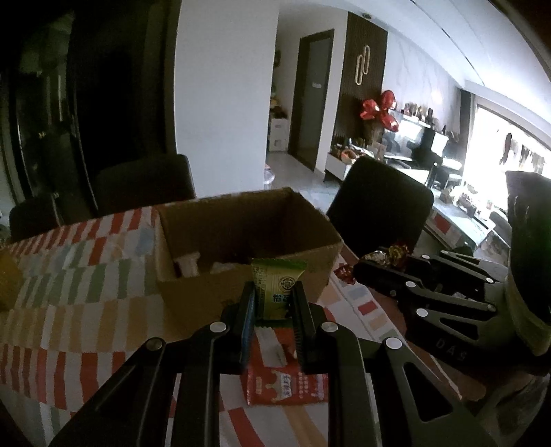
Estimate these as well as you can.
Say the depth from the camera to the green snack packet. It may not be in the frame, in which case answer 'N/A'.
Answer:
~0.118 m
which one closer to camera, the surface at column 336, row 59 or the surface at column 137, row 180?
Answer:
The surface at column 137, row 180
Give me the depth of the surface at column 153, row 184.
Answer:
~0.630 m
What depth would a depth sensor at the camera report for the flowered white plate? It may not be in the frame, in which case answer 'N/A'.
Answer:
N/A
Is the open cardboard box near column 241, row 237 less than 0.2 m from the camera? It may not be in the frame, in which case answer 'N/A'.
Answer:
No
